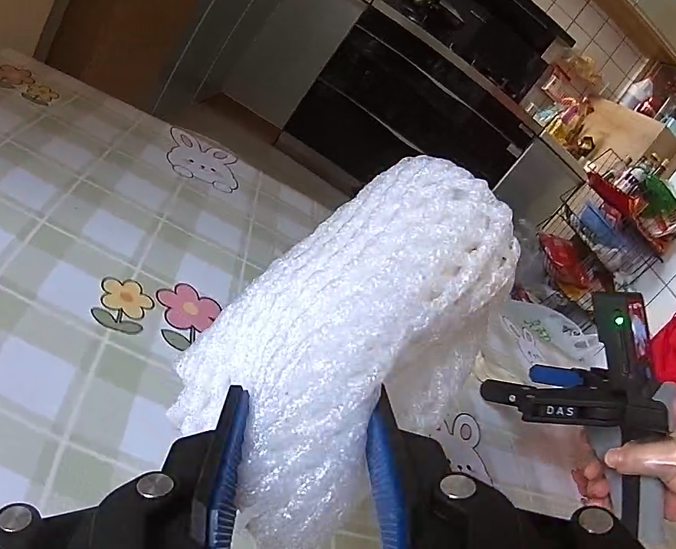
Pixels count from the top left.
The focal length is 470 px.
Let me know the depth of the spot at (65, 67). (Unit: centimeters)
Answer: About 55 cm from the camera.
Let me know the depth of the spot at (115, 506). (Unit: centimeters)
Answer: About 7 cm from the camera.
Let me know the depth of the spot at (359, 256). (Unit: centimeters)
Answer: About 13 cm from the camera.
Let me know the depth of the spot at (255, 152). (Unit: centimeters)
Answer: About 184 cm from the camera.
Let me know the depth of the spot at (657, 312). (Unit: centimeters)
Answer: About 137 cm from the camera.
